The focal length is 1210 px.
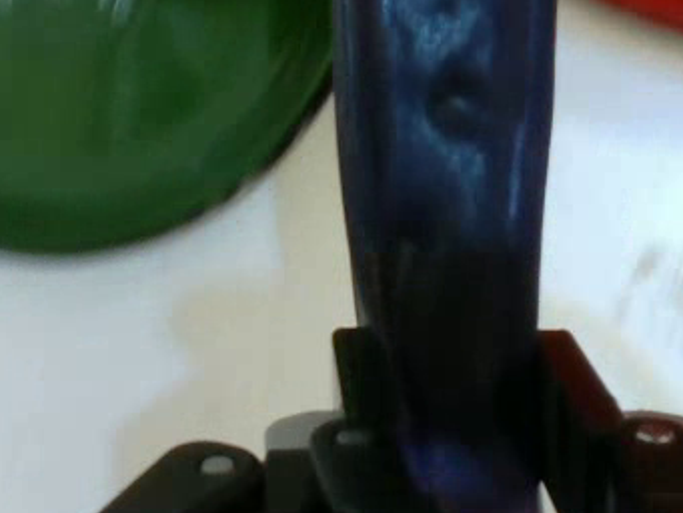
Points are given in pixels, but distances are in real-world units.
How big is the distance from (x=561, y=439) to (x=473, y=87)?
0.048 m

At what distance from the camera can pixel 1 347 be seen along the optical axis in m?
0.416

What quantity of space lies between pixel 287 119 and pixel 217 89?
32 millimetres

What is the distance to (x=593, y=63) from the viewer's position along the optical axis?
38.9 centimetres

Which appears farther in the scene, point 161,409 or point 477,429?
point 161,409

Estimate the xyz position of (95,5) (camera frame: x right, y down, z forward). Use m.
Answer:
(-0.085, -0.087, 0.411)

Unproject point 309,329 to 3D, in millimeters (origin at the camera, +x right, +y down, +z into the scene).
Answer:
(-11, 24, 400)

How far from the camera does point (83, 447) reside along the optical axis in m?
0.411

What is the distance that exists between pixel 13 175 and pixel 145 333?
72 mm

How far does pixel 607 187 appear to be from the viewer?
387 millimetres

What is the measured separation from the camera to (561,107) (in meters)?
0.390

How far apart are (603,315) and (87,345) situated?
170mm

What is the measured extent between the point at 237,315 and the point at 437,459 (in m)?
0.226

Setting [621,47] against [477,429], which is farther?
[621,47]

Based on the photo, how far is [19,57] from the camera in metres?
0.415

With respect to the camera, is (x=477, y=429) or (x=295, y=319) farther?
(x=295, y=319)

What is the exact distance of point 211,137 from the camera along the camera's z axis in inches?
15.70

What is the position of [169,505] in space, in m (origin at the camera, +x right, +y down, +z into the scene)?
(-0.018, 0.026, 0.126)

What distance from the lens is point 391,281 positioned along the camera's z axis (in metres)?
0.176

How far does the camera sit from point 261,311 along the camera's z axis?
1.321 ft
